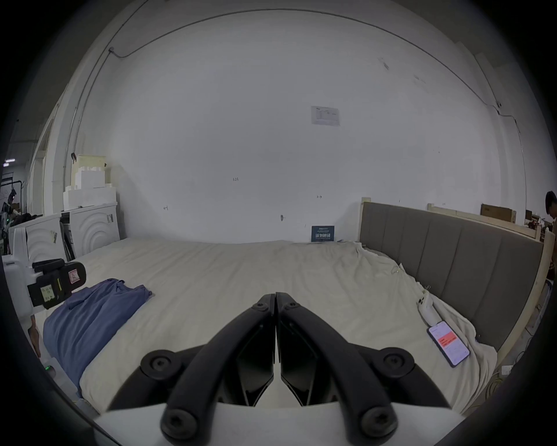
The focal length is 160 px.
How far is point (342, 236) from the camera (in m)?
1.215
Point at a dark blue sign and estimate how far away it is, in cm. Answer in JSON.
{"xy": [320, 233], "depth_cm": 121.0}
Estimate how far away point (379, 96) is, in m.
0.994
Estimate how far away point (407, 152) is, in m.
1.084
